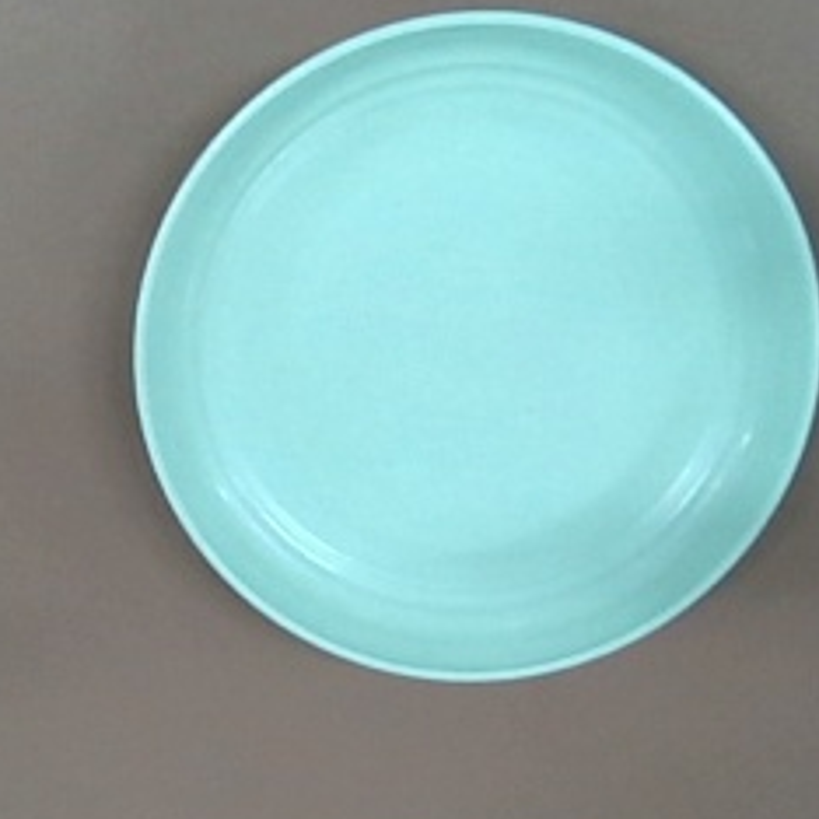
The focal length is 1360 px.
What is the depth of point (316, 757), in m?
0.47
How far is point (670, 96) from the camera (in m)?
0.36
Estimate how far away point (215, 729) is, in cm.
47.0
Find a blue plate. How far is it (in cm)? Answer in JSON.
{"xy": [477, 355], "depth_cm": 41.3}
